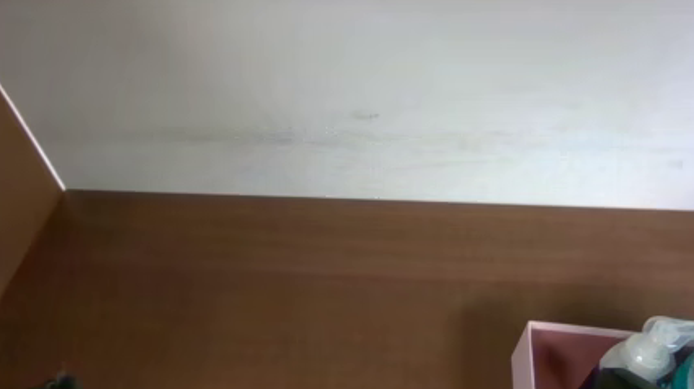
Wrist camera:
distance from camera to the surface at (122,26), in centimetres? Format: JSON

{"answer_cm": 67.5}

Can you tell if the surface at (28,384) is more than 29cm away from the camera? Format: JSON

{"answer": true}

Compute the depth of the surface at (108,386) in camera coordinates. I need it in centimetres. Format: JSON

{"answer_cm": 66.3}

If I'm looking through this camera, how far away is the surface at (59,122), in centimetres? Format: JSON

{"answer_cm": 80.5}

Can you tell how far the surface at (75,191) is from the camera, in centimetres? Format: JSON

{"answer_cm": 91.2}

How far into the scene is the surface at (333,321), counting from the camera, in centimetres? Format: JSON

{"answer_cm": 71.6}

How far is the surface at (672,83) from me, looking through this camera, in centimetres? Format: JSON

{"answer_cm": 66.9}

